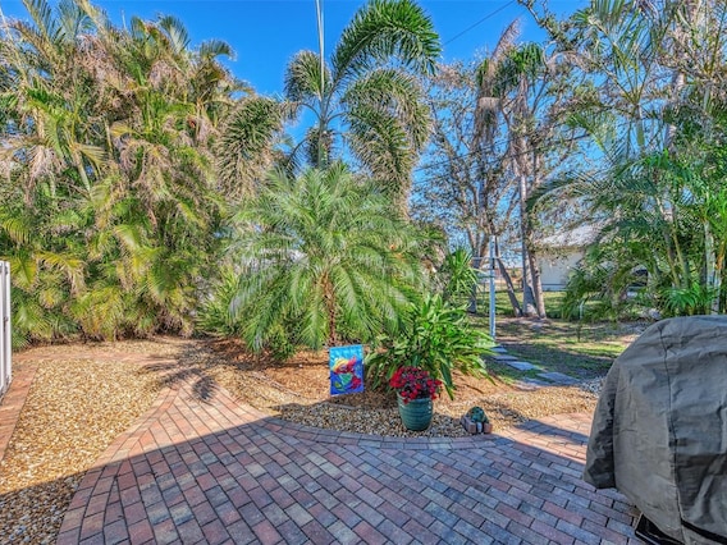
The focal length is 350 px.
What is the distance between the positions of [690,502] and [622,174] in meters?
4.62

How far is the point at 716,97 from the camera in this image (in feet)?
17.5

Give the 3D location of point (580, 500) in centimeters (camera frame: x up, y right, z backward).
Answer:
(-175, 166, -269)

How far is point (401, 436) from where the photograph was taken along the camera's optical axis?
3.75 m

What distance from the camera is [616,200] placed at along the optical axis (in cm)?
529

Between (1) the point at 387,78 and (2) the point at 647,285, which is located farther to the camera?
(1) the point at 387,78

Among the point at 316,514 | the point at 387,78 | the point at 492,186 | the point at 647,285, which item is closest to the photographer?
the point at 316,514

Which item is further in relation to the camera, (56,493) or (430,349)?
(430,349)

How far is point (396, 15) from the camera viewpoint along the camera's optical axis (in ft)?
22.2

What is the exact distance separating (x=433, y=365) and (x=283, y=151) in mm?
6983

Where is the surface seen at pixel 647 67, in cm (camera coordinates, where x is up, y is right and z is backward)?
(336, 464, -575)

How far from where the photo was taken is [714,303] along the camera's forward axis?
4852mm

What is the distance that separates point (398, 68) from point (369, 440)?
7268 millimetres

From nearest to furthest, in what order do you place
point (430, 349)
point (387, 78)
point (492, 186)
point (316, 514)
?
point (316, 514) → point (430, 349) → point (387, 78) → point (492, 186)

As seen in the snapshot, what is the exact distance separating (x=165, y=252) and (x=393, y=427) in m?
7.09

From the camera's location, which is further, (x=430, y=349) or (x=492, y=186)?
(x=492, y=186)

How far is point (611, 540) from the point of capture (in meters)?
2.31

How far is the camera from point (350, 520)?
99.6 inches

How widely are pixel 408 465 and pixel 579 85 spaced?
29.2ft

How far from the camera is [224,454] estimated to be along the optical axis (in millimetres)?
3400

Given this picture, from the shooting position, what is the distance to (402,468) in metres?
3.16

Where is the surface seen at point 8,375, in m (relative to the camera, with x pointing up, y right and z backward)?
(-1.48, -5.11, -4.99)

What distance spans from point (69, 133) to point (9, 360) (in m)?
5.07
